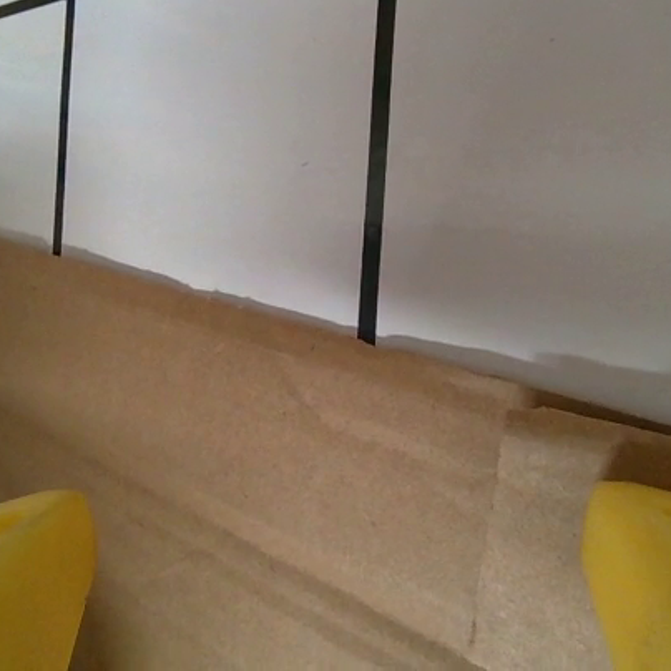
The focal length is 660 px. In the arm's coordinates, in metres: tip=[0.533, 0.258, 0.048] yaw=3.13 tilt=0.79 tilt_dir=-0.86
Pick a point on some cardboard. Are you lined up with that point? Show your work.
Cardboard: at (314, 497)
Going straight down, the gripper lands at: (426, 485)
Error right in the picture ~ -0.024 m
Error up in the picture ~ -0.004 m
Picture right, in the arm's axes = (cos(yaw), sin(yaw)) = (cos(3.13), sin(3.13)) = (-1.000, 0.012)
Picture up, in the arm's axes = (-sin(yaw), cos(yaw)) = (-0.012, -1.000)
Move = error right * picture right + error up * picture up = -0.024 * (-1.000, 0.012) + (-0.004) * (-0.012, -1.000) = (0.024, 0.004) m
Target = tip + move = (0.533, 0.258) + (0.024, 0.004) = (0.557, 0.262) m
Distance to move = sqrt(0.024**2 + 0.004**2) = 0.024 m
Lined up (within 0.02 m)? 0.024 >= 0.02, so no
